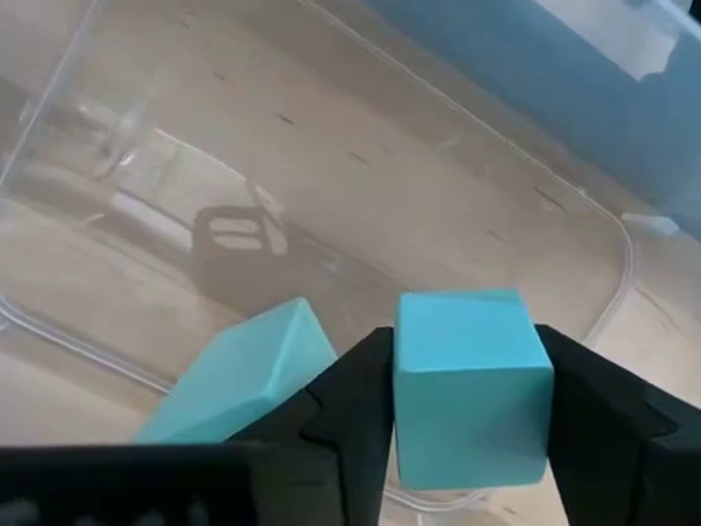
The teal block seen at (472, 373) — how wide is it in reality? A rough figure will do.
Maybe 1 inch.
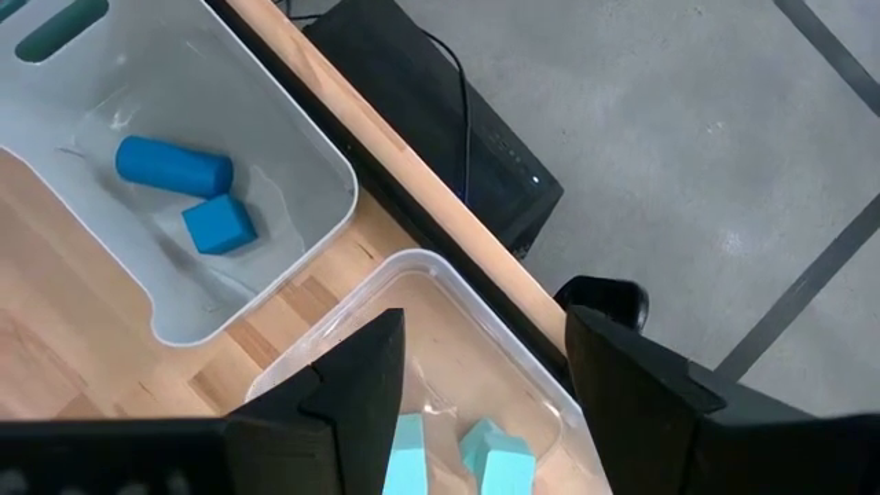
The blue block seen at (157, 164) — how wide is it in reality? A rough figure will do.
Maybe 1 inch.
